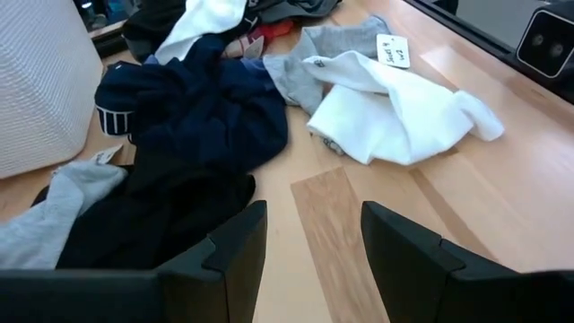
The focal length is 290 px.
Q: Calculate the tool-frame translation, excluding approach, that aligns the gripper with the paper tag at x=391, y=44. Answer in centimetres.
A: It's 10.2 centimetres to the right and 7.1 centimetres up.
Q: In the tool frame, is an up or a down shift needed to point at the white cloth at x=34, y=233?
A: Go down.
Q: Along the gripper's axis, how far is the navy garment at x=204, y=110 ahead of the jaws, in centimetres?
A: Around 16.5 centimetres to go.
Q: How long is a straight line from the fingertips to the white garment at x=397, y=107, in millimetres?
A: About 140 millimetres.
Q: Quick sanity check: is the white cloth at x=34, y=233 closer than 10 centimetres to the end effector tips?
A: nope
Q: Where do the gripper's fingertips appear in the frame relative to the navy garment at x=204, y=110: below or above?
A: In the frame, the gripper's fingertips are below the navy garment at x=204, y=110.
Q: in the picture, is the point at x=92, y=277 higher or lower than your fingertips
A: In the picture, the point at x=92, y=277 appears lower than the fingertips.
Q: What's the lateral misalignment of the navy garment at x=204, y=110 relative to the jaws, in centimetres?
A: 8.8 centimetres to the left, roughly.
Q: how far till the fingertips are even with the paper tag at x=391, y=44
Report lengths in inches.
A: It's 9.9 inches.
